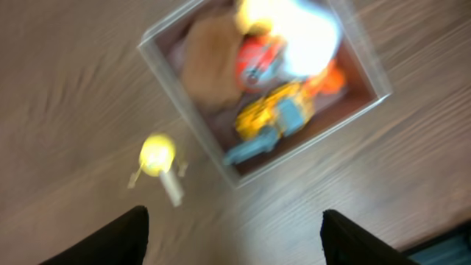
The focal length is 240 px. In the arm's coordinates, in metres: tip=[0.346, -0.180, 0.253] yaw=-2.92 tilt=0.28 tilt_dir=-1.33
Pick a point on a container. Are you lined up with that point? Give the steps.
Container: at (369, 87)
Spot straight below the gripper: (236, 129)
Offset right in the image ~ 0.152 m
Offset up in the image ~ 0.055 m
Image right, in the arm's axes = (cos(yaw), sin(yaw)) = (cos(-2.92), sin(-2.92)) = (-0.976, -0.220)
Image up, in the arm's axes = (-sin(yaw), cos(yaw)) = (0.220, -0.976)
Move = offset right * image right + offset up * image up = 0.152 * (-0.976, -0.220) + 0.055 * (0.220, -0.976) = (-0.136, -0.087) m
Goal = tip + move = (0.346, -0.180) + (-0.136, -0.087) = (0.210, -0.267) m
Length of the move = sqrt((-0.136)**2 + (-0.087)**2) = 0.161 m
Lined up (within 0.02 m)? 0.161 >= 0.02, so no
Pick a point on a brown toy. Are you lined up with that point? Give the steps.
Brown toy: at (215, 37)
Spot straight below the gripper: (236, 129)
Offset right in the image ~ -0.024 m
Offset up in the image ~ 0.106 m
Image right, in the arm's axes = (cos(yaw), sin(yaw)) = (cos(-2.92), sin(-2.92)) = (-0.976, -0.220)
Image up, in the arm's axes = (-sin(yaw), cos(yaw)) = (0.220, -0.976)
Move = offset right * image right + offset up * image up = -0.024 * (-0.976, -0.220) + 0.106 * (0.220, -0.976) = (0.047, -0.098) m
Goal = tip + move = (0.346, -0.180) + (0.047, -0.098) = (0.393, -0.278) m
Length of the move = sqrt(0.047**2 + (-0.098)**2) = 0.109 m
Lined up (within 0.02 m)? 0.109 >= 0.02, so no
